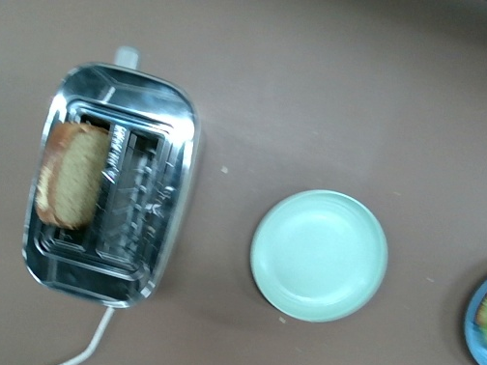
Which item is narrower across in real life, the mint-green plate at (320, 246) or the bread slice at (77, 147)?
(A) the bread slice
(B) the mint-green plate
(A) the bread slice

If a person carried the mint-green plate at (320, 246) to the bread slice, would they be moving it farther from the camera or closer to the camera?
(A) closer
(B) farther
(A) closer

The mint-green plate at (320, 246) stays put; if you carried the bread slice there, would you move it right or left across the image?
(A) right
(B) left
(A) right

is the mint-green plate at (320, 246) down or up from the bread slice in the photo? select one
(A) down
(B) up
(A) down

